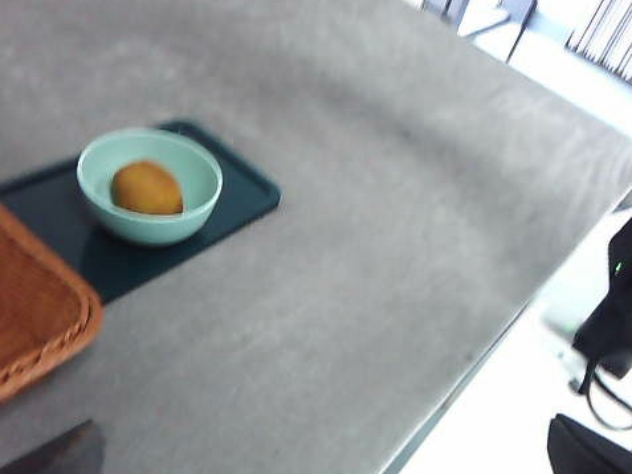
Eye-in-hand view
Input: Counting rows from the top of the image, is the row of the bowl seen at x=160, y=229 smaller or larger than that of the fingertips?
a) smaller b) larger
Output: a)
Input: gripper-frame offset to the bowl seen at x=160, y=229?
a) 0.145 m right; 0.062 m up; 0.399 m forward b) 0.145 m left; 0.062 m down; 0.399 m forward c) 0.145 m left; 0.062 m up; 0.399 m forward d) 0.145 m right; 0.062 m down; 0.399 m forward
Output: b)
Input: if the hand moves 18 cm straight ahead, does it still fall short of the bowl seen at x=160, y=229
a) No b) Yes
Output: b)
